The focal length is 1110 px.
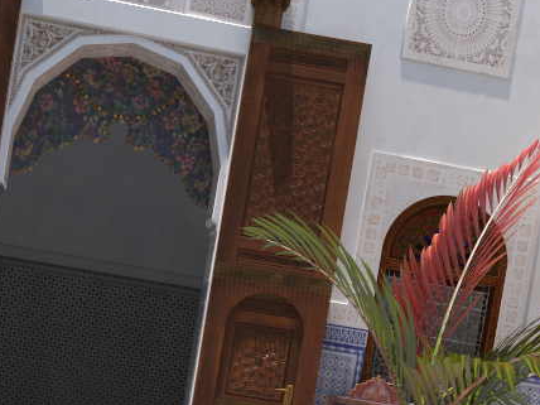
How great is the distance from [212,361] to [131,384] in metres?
2.87

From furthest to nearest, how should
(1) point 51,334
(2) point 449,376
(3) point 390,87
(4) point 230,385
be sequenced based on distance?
(1) point 51,334 > (3) point 390,87 > (4) point 230,385 > (2) point 449,376

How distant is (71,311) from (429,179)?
333 cm

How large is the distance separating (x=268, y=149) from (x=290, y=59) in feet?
1.43

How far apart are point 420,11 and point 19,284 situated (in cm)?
366

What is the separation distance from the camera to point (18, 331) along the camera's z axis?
25.7ft

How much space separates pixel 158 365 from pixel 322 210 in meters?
3.04

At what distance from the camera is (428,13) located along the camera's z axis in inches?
223

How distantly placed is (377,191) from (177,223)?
2.86 metres

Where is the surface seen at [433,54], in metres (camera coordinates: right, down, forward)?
(0.79, -0.70, 5.66)

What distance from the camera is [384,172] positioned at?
555 centimetres

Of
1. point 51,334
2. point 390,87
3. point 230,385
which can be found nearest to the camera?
point 230,385

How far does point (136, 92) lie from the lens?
18.5 feet

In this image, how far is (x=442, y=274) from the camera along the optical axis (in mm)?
4651

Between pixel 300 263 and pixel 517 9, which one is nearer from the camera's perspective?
pixel 300 263

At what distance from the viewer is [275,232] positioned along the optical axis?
493 cm

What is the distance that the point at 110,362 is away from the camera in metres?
7.92

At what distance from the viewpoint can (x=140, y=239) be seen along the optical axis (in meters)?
8.06

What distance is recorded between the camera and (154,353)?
798cm

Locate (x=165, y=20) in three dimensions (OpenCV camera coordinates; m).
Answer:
(-0.50, -0.85, 5.42)

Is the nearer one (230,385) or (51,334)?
(230,385)

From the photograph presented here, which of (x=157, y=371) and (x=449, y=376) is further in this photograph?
(x=157, y=371)

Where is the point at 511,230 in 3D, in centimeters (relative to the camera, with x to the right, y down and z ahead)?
(120, 15, 563)
